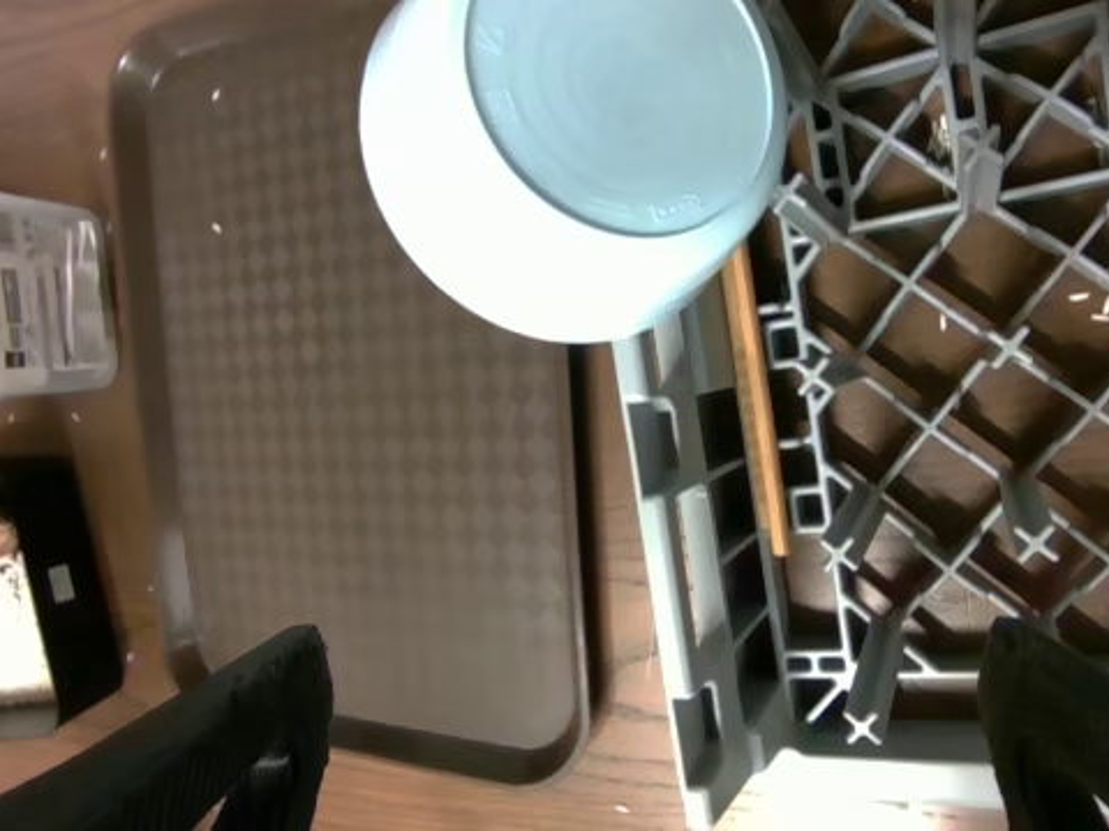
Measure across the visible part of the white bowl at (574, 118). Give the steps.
Actual size ≈ 10.8 cm
Opposite edges: (368, 170), (779, 170)
Apparent size = 779 − 368 = 411 px
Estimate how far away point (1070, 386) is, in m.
0.27
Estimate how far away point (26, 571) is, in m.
0.47
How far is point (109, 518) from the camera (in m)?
0.50
